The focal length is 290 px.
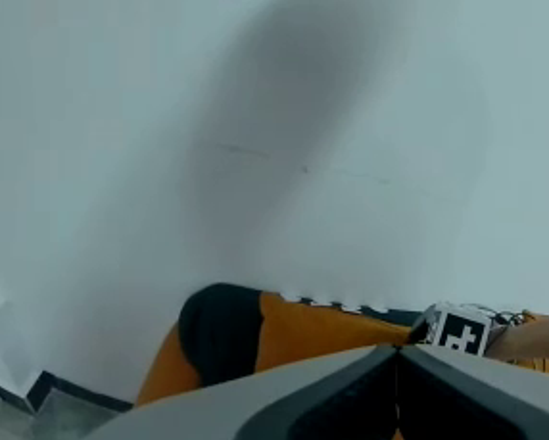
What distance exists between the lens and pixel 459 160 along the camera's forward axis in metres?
0.490

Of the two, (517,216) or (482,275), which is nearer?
(517,216)

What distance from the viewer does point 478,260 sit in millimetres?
569

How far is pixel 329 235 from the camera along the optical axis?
0.586 metres

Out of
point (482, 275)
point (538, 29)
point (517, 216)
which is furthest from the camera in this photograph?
point (482, 275)

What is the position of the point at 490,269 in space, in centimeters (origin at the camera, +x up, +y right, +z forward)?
(-13.6, 52.0, 57.5)

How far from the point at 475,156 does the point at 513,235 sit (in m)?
0.248

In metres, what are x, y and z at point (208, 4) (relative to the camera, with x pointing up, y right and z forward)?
(0.360, -0.141, 0.457)

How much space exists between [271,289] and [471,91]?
59.0cm

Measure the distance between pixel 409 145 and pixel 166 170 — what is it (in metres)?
0.466

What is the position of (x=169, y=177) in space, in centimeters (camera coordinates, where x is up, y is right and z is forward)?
(7.7, -20.1, 58.0)

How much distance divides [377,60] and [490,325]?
1.532 ft

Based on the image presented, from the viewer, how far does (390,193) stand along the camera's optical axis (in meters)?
0.537

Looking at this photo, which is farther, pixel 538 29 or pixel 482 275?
pixel 482 275

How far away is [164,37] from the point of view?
0.487 meters

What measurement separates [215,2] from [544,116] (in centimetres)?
70.6

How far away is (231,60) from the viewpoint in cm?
48.9

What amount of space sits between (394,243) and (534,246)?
405 mm

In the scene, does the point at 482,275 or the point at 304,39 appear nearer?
the point at 304,39

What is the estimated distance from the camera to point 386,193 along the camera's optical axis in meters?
0.538

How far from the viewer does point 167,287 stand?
0.675 m

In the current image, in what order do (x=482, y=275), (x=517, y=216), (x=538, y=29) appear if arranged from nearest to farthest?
(x=538, y=29) < (x=517, y=216) < (x=482, y=275)

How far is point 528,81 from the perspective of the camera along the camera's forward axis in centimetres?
40.1
